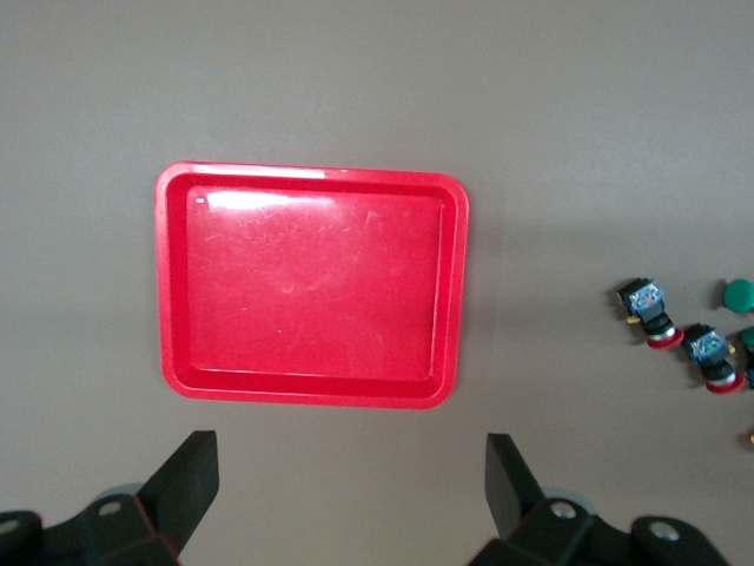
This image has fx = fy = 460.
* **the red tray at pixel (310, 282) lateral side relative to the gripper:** Left
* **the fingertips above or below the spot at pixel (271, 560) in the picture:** Above
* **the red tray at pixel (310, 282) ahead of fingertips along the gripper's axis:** 36.6 centimeters
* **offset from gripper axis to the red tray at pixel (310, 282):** 7.1 centimeters left, 3.7 centimeters up
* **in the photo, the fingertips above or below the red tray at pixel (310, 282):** Below
